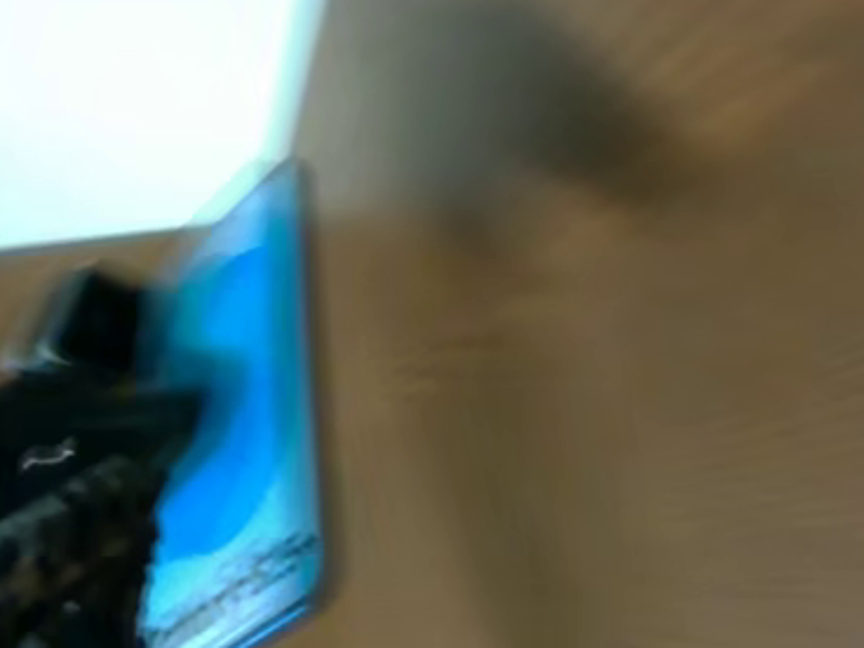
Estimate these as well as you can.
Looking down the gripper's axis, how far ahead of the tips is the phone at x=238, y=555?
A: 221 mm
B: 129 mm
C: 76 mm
C
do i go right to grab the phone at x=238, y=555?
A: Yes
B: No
B
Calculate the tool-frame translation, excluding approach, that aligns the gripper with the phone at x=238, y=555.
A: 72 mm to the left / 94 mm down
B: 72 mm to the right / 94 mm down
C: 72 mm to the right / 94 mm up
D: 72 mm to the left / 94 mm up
A
